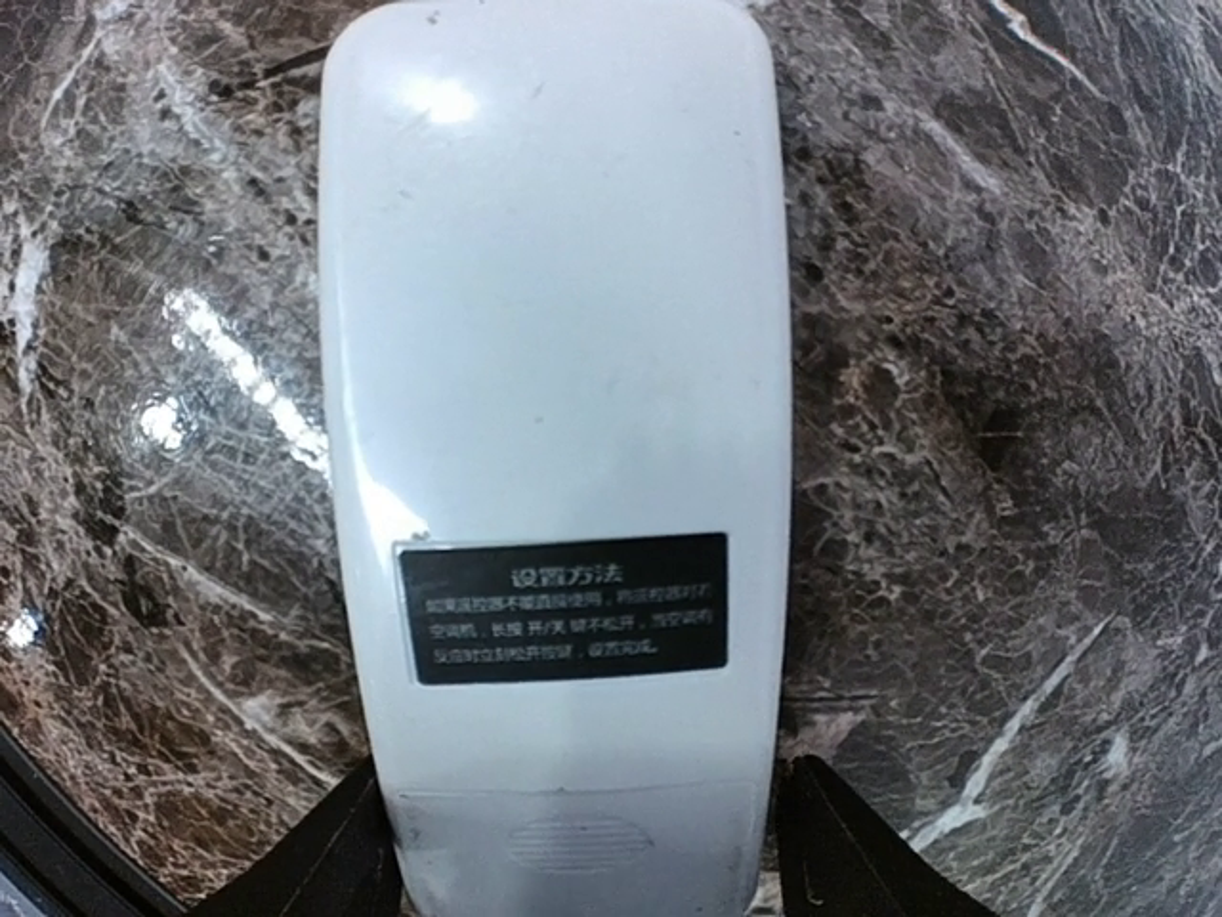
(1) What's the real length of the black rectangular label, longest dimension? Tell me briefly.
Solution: Around 3.6 cm long.
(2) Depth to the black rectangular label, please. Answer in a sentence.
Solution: It's roughly 7.2 cm from the lens.
